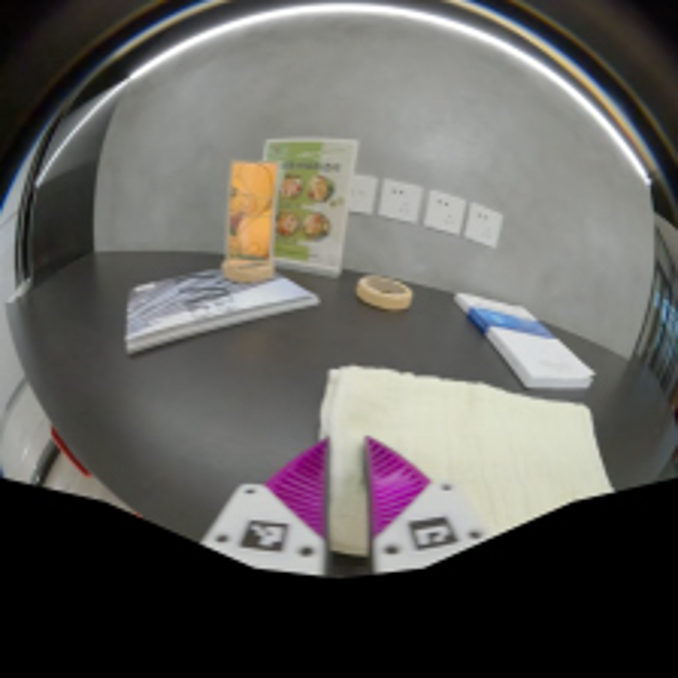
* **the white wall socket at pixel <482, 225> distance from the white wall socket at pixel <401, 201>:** 20.2 cm
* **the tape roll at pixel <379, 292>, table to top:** 3.0 cm
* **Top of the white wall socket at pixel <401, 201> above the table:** 22.5 cm
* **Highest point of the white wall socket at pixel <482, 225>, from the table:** 22.1 cm
